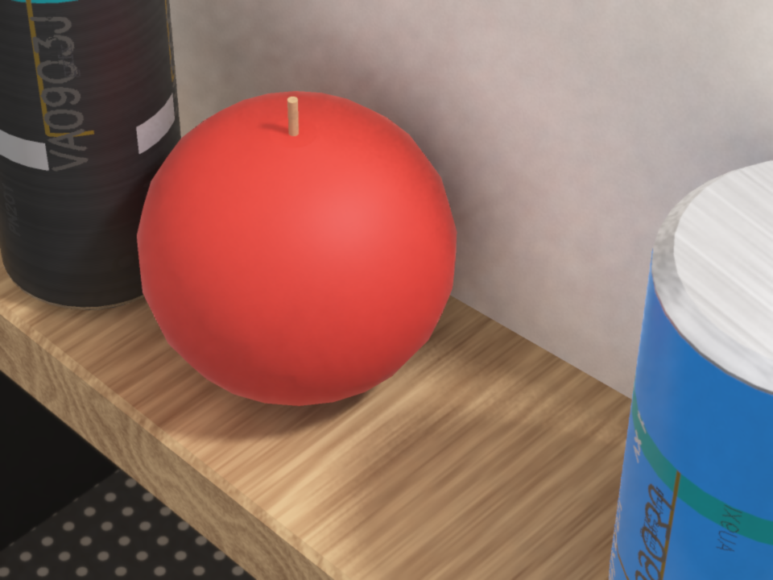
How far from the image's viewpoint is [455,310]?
53.1cm

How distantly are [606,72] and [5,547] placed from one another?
2.880 feet

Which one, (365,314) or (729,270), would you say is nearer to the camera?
(729,270)

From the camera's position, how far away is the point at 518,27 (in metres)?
0.460

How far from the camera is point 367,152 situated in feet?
1.531

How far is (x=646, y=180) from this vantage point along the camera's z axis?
0.459 m

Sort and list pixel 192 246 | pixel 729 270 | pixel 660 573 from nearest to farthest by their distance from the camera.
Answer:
pixel 729 270, pixel 660 573, pixel 192 246

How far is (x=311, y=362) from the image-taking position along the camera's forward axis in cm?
46.4

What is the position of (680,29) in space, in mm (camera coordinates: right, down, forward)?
(66, -58, 426)

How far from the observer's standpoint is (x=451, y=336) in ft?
1.719

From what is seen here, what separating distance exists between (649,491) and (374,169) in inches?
4.28

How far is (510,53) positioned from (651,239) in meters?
0.057

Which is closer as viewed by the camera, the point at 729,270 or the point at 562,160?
the point at 729,270

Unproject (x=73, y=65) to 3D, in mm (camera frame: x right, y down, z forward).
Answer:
(-77, -55, 469)

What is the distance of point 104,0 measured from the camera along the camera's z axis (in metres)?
0.460

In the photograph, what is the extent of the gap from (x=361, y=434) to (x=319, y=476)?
0.059 feet

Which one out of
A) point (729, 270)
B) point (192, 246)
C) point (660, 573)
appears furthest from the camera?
point (192, 246)

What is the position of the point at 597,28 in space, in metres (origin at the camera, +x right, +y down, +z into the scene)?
(0.049, -0.061, 0.443)

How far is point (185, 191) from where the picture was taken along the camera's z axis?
1.527 feet

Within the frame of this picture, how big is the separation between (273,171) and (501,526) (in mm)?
105

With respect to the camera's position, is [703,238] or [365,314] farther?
[365,314]

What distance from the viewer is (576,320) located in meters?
0.505

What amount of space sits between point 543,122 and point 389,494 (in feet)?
0.331
